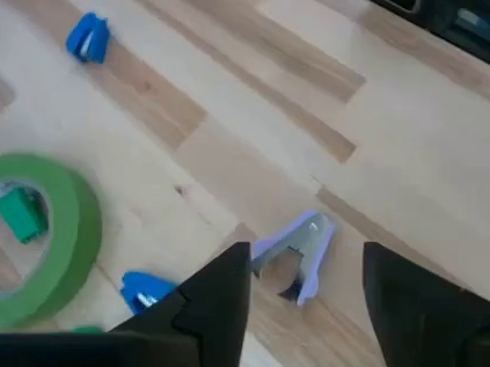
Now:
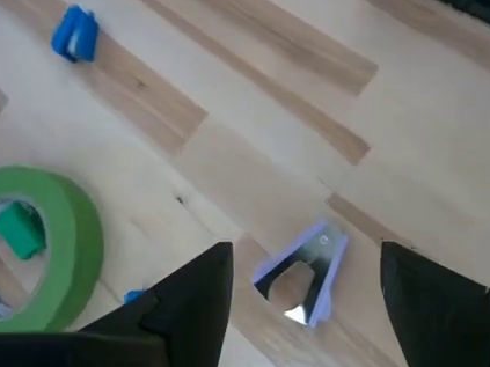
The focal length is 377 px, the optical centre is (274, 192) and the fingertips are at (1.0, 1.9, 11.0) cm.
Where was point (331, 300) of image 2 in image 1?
[317, 282]
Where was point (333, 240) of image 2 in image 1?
[321, 227]
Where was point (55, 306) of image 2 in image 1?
[49, 289]
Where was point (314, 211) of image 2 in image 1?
[304, 202]
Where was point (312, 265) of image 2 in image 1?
[301, 250]
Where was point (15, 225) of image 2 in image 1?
[18, 209]
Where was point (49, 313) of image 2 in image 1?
[43, 295]
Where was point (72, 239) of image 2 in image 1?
[74, 225]
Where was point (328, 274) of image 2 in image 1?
[315, 258]
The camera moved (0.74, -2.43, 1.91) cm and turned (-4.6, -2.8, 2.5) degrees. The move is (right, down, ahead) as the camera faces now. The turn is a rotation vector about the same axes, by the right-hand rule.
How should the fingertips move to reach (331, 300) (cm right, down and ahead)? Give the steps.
In image 1: (317, 282)
Lens distortion: small
With the camera's turn undone = (317, 282) rotated by (4.6, 2.8, -2.5) degrees = (338, 249)
Disparity in y = 249 - 300 = -51 px
Pixels from centre = 249 - 192 = 57 px
Depth = (focal length · move down - pixels from centre · move ahead) / disparity = (377 · (-2.43) - 57 · 1.91) / (-51) = (-916.11 - 108.87) / (-51) = -1024.98 / (-51) = 20.1 cm
Right of the camera = (x - centre x) · depth / focal length = (331 - 274) · 20.1 / 377 = 3.0 cm
Down from the camera = (y - centre y) · depth / focal length = (300 - 192) · 20.1 / 377 = 5.8 cm
Offset = (right, down, depth) - fingertips = (3.0, 5.8, 20.1) - (1.0, 1.9, 11.0) = (2.0, 3.9, 9.1) cm
Between the fingers? no
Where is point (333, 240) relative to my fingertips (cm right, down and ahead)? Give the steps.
In image 1: (321, 227)
Lens distortion: small
With the camera's turn undone = (321, 227) rotated by (4.6, 2.8, -2.5) degrees = (340, 194)
Disparity in y = 194 - 240 = -46 px
Pixels from centre = 194 - 192 = 2 px
Depth = (focal length · move down - pixels from centre · move ahead) / disparity = (377 · (-2.43) - 2 · 1.91) / (-46) = (-916.11 - 3.82) / (-46) = -919.93 / (-46) = 20.0 cm
Right of the camera = (x - centre x) · depth / focal length = (333 - 274) · 20.0 / 377 = 3.1 cm
Down from the camera = (y - centre y) · depth / focal length = (240 - 192) · 20.0 / 377 = 2.5 cm
Offset = (right, down, depth) - fingertips = (3.1, 2.5, 20.0) - (1.0, 1.9, 11.0) = (2.1, 0.6, 9.0) cm
Between the fingers? no
